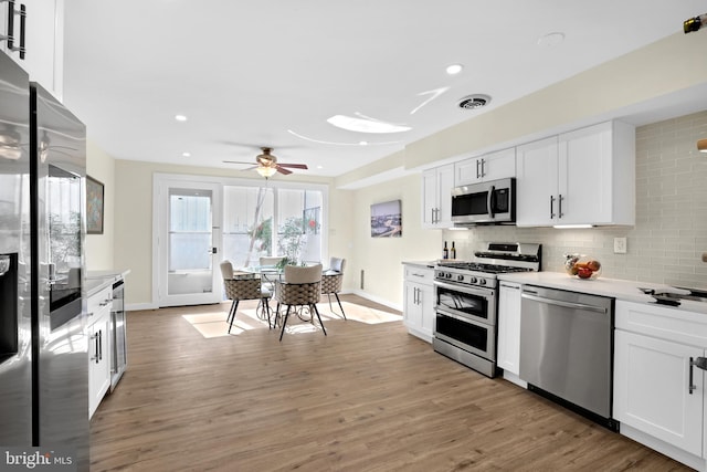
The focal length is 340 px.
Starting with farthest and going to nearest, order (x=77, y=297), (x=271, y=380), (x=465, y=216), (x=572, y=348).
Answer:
(x=465, y=216)
(x=271, y=380)
(x=572, y=348)
(x=77, y=297)

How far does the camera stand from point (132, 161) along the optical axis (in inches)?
231

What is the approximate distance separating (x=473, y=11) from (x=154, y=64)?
2.28 m

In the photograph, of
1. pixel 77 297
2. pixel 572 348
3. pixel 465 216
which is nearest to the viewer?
pixel 77 297

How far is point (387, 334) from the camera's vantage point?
450 centimetres

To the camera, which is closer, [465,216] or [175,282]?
[465,216]

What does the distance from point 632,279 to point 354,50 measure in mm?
2790

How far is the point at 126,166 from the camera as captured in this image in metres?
5.84

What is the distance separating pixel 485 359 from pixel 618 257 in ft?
4.69

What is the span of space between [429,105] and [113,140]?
4.22 m

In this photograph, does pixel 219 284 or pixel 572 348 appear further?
pixel 219 284

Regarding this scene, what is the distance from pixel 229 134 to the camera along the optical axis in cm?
432

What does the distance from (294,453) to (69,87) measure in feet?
11.4

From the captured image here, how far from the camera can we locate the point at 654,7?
6.28 ft

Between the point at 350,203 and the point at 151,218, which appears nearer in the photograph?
the point at 151,218

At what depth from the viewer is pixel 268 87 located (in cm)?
298

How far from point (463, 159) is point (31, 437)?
3.99 meters

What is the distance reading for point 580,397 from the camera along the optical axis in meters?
2.49

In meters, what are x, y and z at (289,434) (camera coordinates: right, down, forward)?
(-0.42, 1.31, 2.26)

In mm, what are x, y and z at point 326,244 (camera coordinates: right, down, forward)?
(-572, 187, 7277)

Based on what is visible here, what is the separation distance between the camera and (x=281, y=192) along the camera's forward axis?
699 centimetres

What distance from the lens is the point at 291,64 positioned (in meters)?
2.58

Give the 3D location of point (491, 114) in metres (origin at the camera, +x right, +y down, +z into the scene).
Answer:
(1.37, -1.21, 3.43)
